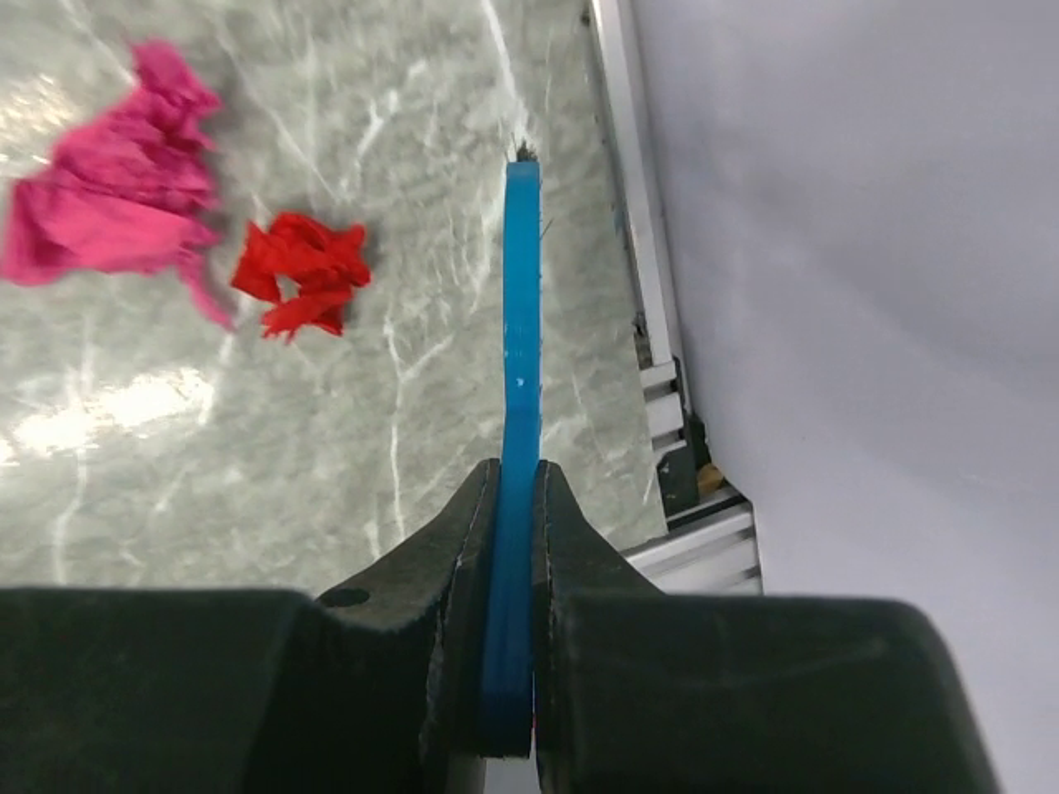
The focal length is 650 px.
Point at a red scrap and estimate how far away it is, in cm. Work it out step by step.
Pixel: (303, 252)
Endpoints: (239, 266), (354, 289)
Size in pixels = √((354 - 239)² + (289 - 266)²) = 117 px
Actual size ≈ 4.2 cm
Depth = focal length × actual size / size in pixels = 650 × 4.2 / 117 = 23.3 cm
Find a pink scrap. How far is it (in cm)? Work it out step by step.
Pixel: (126, 186)
Endpoints: (119, 272), (165, 44)
Size in pixels = √((165 - 119)² + (272 - 44)²) = 233 px
Actual size ≈ 8.0 cm
Depth = focal length × actual size / size in pixels = 650 × 8.0 / 233 = 22.3 cm
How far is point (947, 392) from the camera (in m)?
0.192
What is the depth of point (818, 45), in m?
0.194
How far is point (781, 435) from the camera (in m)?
0.297
